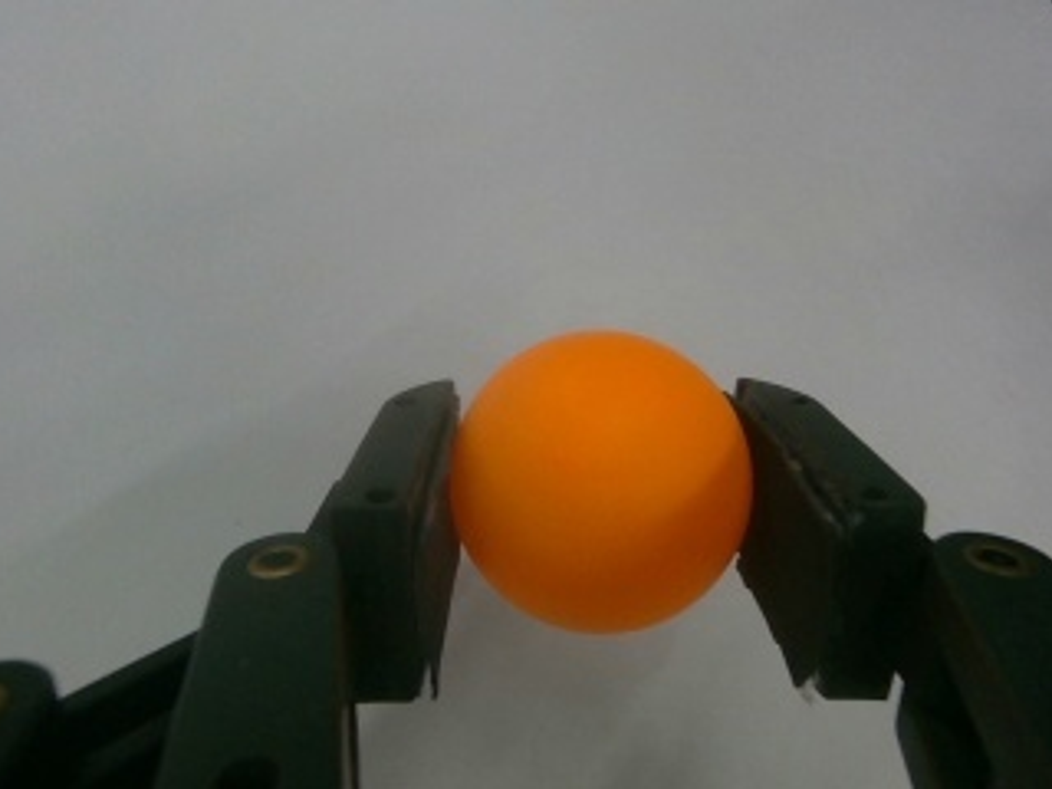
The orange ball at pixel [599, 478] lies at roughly 7 cm from the camera.
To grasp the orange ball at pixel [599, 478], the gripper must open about 3 cm.
